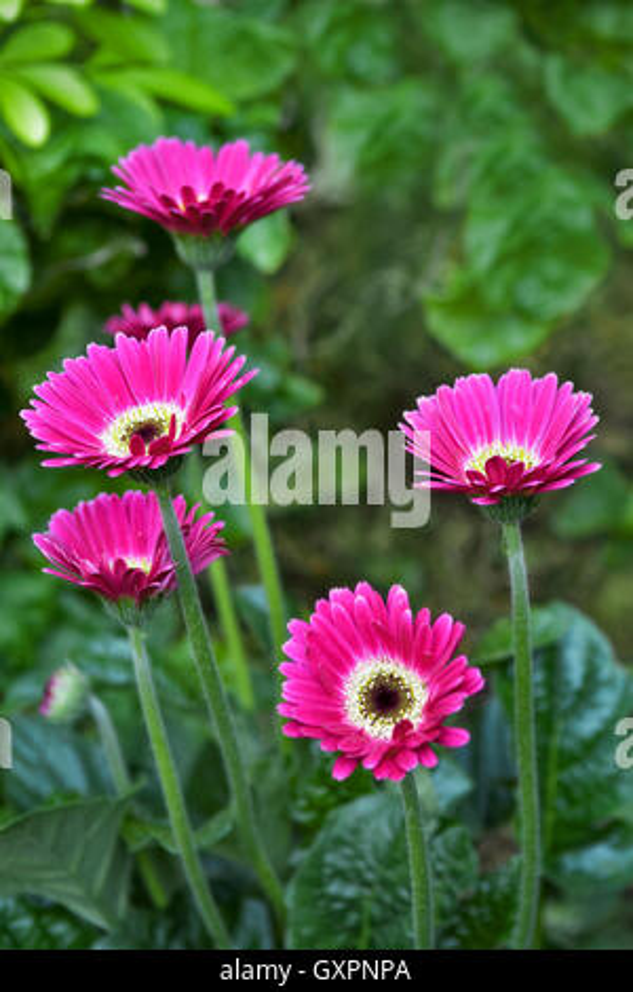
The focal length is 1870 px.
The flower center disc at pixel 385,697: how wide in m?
0.030
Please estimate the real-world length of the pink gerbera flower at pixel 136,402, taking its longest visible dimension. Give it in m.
0.089
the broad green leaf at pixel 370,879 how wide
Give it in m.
0.089
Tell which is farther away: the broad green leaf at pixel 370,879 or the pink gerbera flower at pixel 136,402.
broad green leaf
